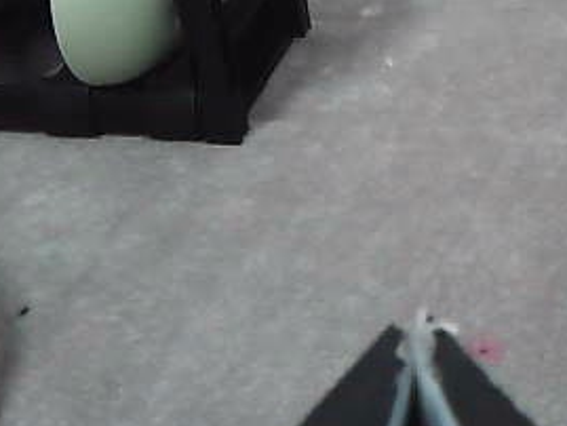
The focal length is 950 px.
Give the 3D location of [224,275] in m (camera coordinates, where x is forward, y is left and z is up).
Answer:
(0.346, 0.021, -0.022)

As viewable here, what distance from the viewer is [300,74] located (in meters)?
0.463

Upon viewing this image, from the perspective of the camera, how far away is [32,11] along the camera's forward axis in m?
0.534

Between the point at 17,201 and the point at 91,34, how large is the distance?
0.077 m

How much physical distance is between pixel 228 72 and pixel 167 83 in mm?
29

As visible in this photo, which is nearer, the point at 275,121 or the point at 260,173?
the point at 260,173

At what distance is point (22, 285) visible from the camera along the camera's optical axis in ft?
1.181

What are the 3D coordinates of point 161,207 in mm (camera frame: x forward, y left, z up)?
(387, 48, 2)

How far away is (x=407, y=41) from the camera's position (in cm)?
47.7

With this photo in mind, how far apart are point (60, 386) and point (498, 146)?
191 millimetres

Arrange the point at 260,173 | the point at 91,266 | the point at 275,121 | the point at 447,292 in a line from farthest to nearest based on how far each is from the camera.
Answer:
the point at 275,121
the point at 260,173
the point at 91,266
the point at 447,292

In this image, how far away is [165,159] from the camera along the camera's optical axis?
0.415 metres

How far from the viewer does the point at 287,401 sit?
0.963 feet

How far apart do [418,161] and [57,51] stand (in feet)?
0.714

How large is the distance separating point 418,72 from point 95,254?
0.175 meters

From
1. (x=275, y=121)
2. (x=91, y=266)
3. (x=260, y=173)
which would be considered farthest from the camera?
(x=275, y=121)

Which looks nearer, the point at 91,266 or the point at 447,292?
the point at 447,292

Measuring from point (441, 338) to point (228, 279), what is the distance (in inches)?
9.17

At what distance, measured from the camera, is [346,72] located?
45.8cm

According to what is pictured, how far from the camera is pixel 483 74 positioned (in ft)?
1.432

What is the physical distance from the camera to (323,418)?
93 millimetres

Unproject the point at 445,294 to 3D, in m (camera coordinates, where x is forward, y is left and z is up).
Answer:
(0.319, -0.055, -0.028)
